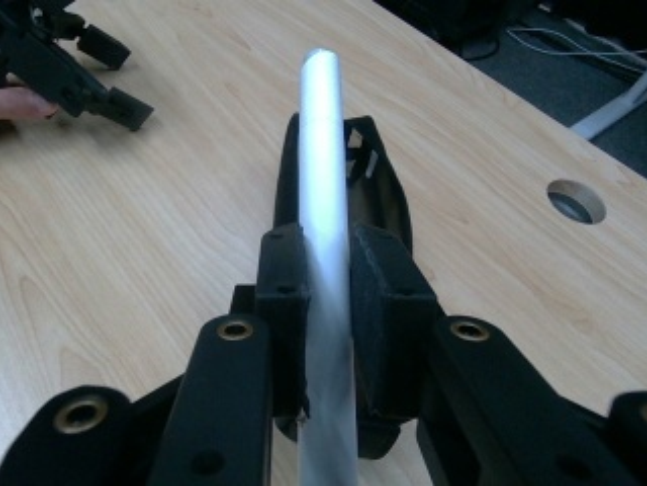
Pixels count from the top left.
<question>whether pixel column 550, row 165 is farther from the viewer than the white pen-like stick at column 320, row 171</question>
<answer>Yep</answer>
